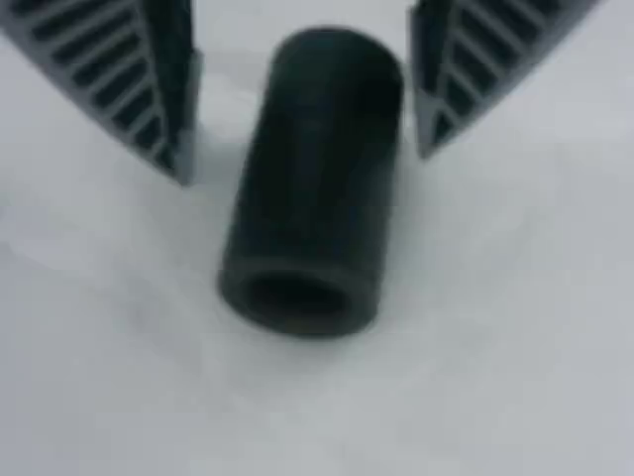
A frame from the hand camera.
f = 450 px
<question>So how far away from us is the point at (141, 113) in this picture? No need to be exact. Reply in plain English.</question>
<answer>Its depth is about 9 cm.</answer>
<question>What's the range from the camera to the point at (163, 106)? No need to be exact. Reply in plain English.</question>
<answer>Estimated at 9 cm.</answer>
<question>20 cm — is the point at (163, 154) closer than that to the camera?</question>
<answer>Yes.</answer>
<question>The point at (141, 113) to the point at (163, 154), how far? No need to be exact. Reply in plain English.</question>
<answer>They're about 1 cm apart.</answer>
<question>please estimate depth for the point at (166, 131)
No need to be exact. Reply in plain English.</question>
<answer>Close to 10 cm.</answer>
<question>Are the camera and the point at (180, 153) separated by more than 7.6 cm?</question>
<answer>Yes.</answer>
